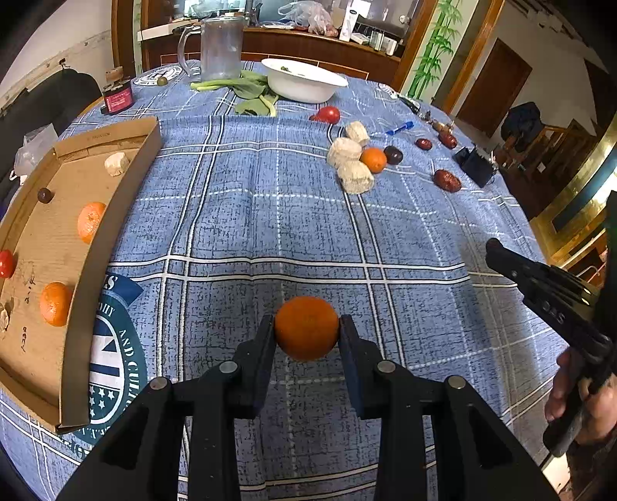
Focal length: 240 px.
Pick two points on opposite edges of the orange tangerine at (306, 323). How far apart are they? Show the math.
Actual size ≈ 3.2 cm
Opposite edges: (304, 295), (309, 361)
Apparent size = √((309 − 304)² + (361 − 295)²) = 66 px
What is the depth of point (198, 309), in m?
0.144
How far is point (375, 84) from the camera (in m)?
0.474
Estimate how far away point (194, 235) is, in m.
0.171
